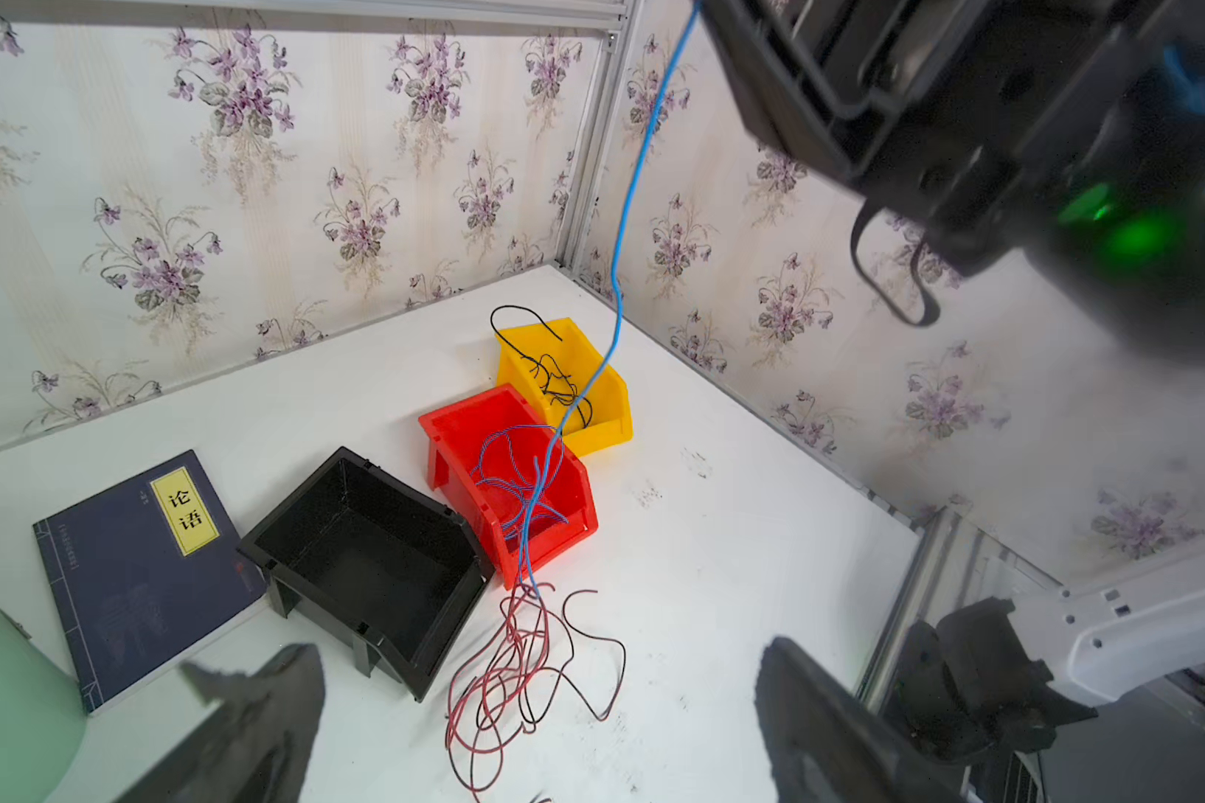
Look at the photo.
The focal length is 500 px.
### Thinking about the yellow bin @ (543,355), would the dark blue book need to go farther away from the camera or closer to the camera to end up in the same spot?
Farther.

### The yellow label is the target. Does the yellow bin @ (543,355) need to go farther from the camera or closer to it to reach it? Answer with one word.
Closer.

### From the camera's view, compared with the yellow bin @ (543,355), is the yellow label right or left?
Left.

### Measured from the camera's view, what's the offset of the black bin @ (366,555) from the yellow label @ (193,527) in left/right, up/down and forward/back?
6.0 inches to the right, 1.2 inches down, 0.8 inches forward.

